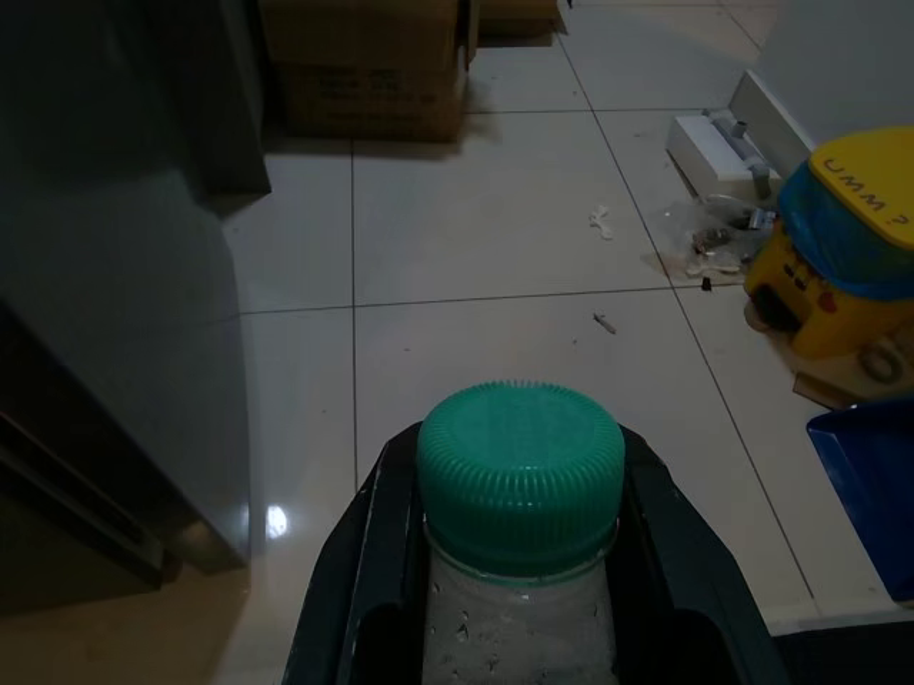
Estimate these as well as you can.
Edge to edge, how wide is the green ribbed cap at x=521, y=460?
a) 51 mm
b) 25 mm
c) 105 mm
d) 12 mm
b
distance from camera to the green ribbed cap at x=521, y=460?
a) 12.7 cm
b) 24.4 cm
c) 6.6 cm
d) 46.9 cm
c
